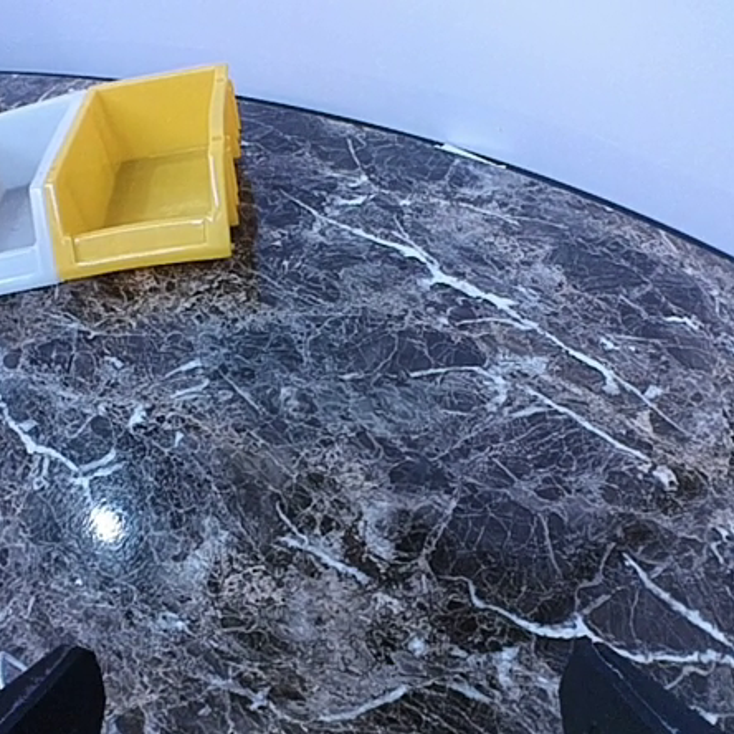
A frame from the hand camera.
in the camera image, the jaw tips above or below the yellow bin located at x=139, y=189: below
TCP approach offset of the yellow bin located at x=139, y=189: 40 centimetres
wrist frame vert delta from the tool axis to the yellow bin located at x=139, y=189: up by 6 centimetres
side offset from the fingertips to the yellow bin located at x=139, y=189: left by 16 centimetres
